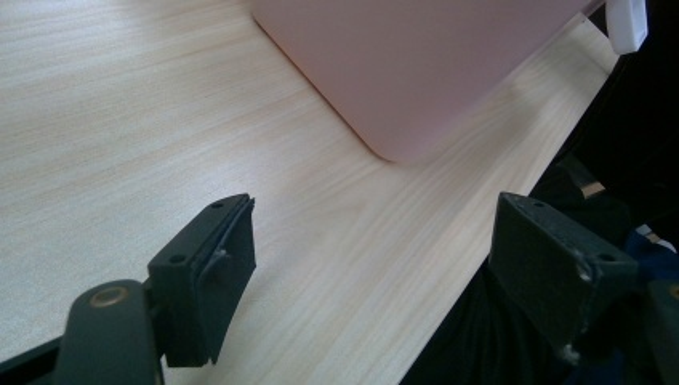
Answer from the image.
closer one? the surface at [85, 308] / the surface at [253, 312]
The surface at [85, 308].
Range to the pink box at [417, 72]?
16.7 cm.
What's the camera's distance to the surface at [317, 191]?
18.5 cm.
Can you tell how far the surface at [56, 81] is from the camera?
15.6 cm.
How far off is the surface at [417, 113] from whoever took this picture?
17.9 cm.
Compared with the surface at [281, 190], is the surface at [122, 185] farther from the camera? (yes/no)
No.
